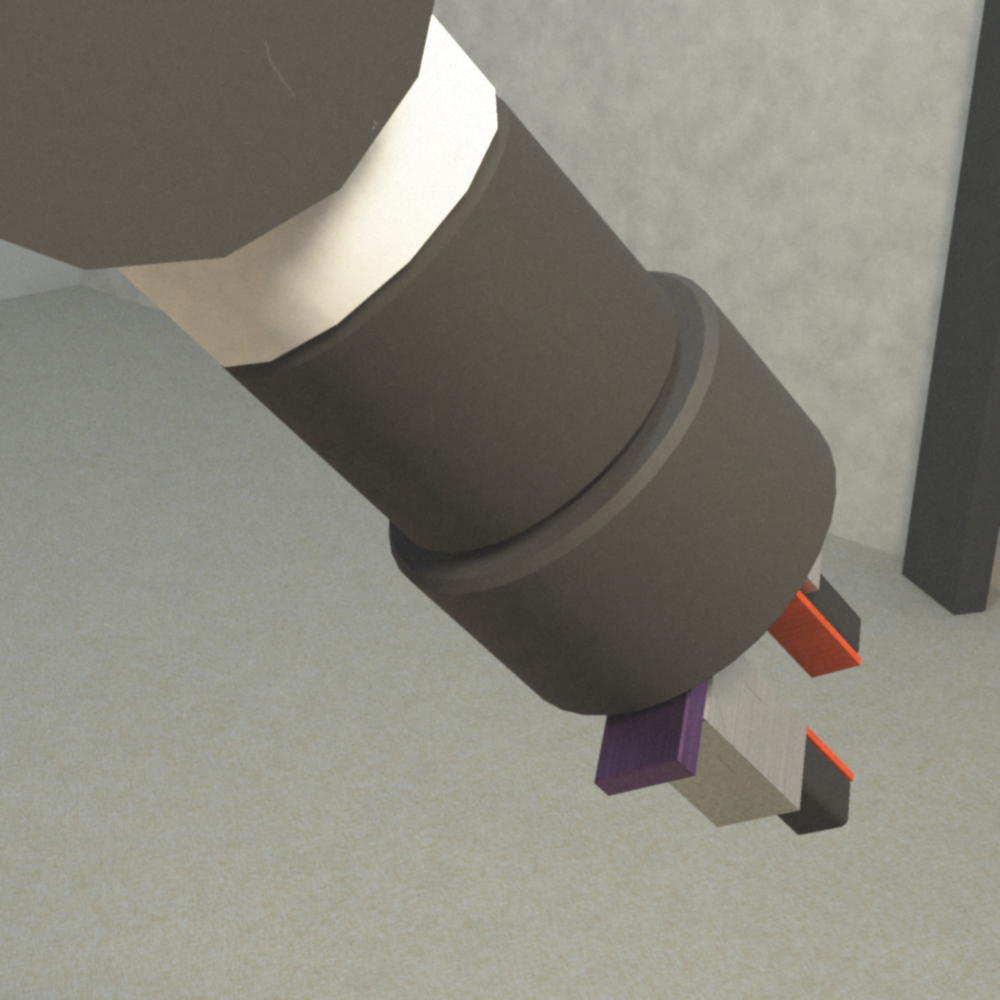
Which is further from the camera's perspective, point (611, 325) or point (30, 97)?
point (611, 325)

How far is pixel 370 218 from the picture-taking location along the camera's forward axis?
0.831ft

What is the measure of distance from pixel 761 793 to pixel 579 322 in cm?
11.3

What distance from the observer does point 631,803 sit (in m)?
1.971

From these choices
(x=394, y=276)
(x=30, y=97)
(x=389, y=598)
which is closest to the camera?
(x=30, y=97)

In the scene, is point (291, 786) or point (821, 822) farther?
point (291, 786)

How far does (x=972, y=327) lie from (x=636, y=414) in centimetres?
221.2

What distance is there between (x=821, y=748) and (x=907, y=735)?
1.876m

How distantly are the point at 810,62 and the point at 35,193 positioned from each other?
2.508 m

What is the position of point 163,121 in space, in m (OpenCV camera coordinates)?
(-0.047, -0.053, 0.223)

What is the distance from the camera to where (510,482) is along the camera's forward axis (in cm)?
28.3

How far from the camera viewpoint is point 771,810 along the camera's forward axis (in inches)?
13.15

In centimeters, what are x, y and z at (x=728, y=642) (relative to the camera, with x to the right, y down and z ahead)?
(4.4, 2.7, 30.4)

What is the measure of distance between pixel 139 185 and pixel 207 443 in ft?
9.556

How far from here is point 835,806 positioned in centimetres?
35.1

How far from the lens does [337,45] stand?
0.230 metres

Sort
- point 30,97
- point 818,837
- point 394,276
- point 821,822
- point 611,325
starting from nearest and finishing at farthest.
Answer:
point 30,97 → point 394,276 → point 611,325 → point 821,822 → point 818,837

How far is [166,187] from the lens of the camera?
22.7 centimetres

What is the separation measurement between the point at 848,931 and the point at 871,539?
109.3cm

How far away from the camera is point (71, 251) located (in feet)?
0.734

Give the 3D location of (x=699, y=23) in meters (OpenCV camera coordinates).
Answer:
(0.339, -0.810, 2.688)

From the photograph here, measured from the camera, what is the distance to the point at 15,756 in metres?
2.022
